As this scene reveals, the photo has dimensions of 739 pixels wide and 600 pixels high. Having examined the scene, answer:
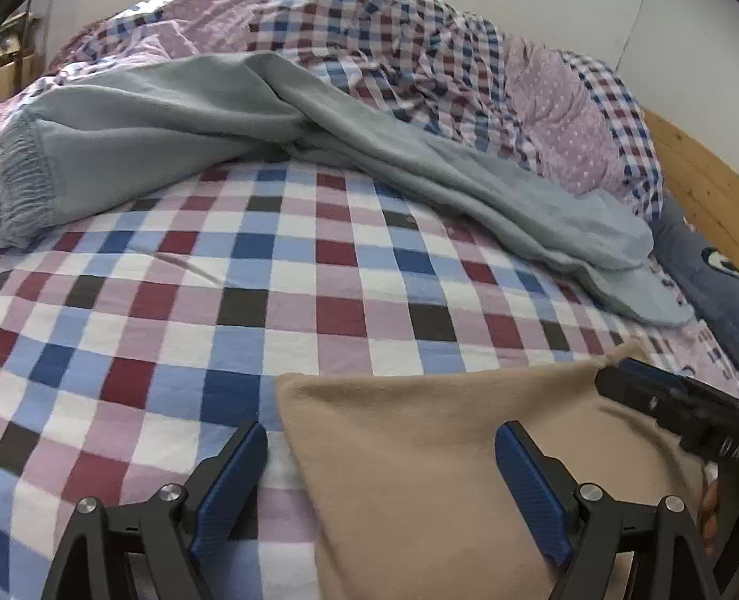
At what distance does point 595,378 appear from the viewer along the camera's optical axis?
0.15 meters

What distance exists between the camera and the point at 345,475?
8.8cm

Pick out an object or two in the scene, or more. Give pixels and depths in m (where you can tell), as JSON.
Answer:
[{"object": "dark blue pillow", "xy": [703, 267]}, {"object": "tan garment", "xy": [437, 479], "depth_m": 0.095}, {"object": "grey-blue garment", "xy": [183, 123], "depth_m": 0.213}, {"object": "checked bed sheet", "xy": [257, 298], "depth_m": 0.157}]

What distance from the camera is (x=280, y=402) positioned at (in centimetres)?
10.3

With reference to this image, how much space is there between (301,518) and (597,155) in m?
0.75

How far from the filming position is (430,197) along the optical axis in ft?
0.87

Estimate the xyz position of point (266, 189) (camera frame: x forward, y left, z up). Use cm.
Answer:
(23.3, 7.9, 8.6)

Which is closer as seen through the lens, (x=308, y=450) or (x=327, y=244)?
(x=308, y=450)

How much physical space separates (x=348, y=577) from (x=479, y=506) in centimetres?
4.7

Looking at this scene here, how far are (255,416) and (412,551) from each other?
2.98 inches

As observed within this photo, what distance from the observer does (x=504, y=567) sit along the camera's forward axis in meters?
0.06

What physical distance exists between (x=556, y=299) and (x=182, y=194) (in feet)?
0.99

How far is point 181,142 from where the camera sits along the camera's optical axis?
0.705 feet

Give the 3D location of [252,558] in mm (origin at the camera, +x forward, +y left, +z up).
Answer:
(72, 37, -78)

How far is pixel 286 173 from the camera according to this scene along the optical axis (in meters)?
0.26

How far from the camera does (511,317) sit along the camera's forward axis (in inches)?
7.73

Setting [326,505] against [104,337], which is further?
[104,337]

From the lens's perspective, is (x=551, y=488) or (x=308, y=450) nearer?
(x=551, y=488)
